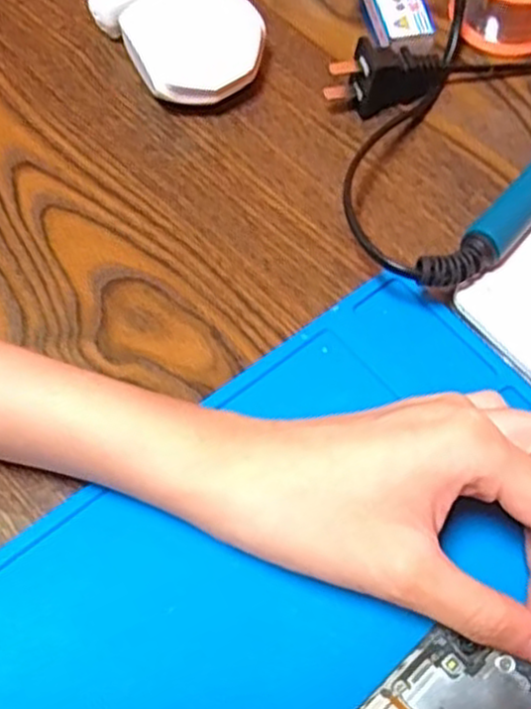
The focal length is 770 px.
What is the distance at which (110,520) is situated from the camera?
26.8cm

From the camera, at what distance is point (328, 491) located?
223mm

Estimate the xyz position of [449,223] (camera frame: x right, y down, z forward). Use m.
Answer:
(0.079, -0.055, 0.335)

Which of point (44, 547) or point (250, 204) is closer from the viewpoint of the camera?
point (44, 547)

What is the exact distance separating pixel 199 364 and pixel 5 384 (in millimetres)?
81

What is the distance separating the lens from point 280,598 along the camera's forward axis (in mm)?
254

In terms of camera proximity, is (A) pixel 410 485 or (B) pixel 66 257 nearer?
(A) pixel 410 485

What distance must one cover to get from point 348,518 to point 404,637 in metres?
0.055

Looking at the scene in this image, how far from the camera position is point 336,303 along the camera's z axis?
0.311 m

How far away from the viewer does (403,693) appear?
0.230 metres

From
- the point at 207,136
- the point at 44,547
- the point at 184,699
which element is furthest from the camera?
the point at 207,136

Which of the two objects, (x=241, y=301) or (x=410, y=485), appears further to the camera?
(x=241, y=301)

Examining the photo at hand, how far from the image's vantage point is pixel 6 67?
385 millimetres

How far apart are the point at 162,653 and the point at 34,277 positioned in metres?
0.162

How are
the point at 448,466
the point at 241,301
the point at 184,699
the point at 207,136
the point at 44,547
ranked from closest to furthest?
the point at 448,466 < the point at 184,699 < the point at 44,547 < the point at 241,301 < the point at 207,136

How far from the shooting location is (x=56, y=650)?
25.0 centimetres

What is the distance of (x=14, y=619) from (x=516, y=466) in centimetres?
17.2

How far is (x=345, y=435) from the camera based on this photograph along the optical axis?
23.3cm

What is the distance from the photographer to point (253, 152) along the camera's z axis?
1.166ft

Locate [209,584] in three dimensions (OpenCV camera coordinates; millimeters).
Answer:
(-19, 79, 258)

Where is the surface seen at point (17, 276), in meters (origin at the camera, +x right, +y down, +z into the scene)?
(-0.099, -0.029, 0.326)

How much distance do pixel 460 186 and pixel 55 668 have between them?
25.3 cm

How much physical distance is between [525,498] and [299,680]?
0.313 feet
